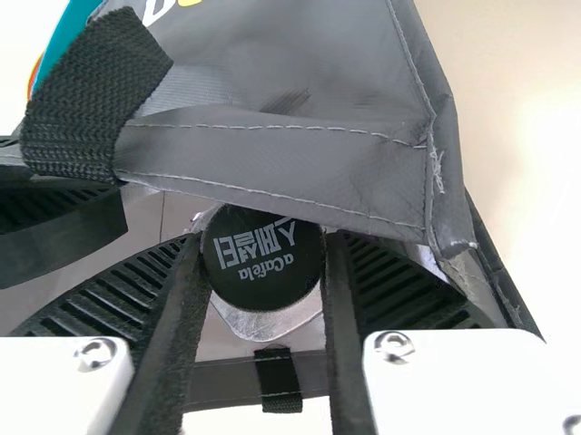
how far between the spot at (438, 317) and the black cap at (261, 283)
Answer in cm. 5
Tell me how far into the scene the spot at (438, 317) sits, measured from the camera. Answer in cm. 8
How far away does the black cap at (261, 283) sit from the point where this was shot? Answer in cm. 11
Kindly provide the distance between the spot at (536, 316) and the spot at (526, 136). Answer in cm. 13
